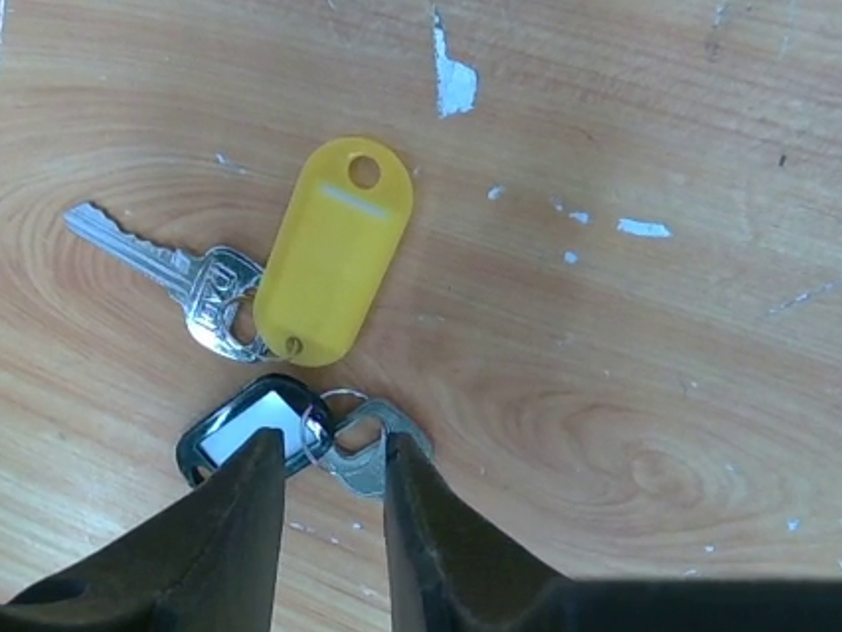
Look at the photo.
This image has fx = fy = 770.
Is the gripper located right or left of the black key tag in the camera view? right
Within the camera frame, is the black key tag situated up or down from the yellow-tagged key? down
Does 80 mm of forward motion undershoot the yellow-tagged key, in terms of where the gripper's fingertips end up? no
